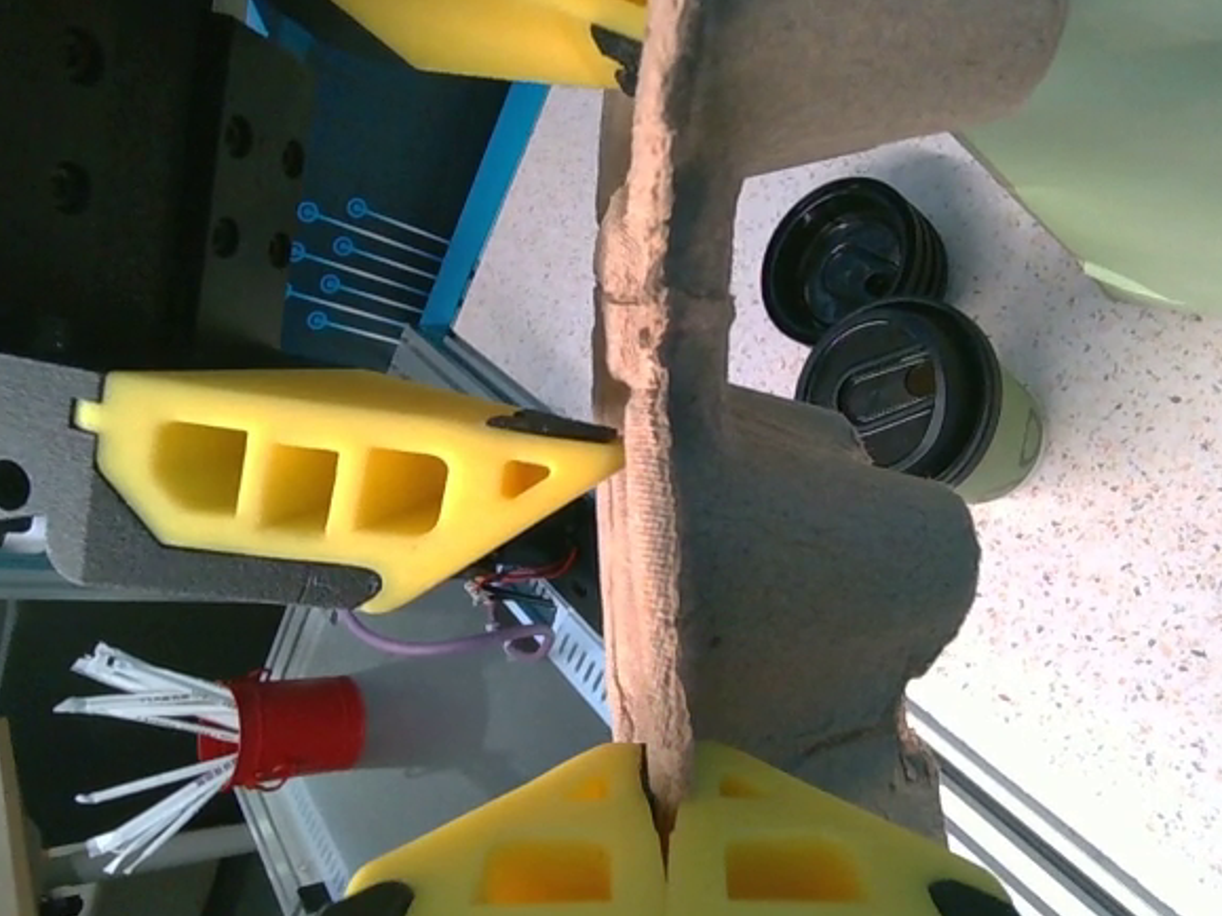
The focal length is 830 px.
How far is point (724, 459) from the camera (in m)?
0.093
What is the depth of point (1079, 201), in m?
0.274
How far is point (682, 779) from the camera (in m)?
0.077
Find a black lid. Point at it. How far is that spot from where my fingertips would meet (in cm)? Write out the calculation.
Where the fingertips would meet: pixel (667, 788), depth ≈ 9.3 cm
Black lid: pixel (908, 366), depth ≈ 32.4 cm
Ahead = object depth - fingertip depth = 32.4 - 9.3 = 23.1 cm
Right of the fingertips ≈ 9.8 cm
Down from the fingertips ≈ -8.0 cm
Total distance = sqrt(ahead^2 + right^2 + down^2) = sqrt(23.1^2 + 9.8^2 + (-8.0)^2) = 26.3 cm
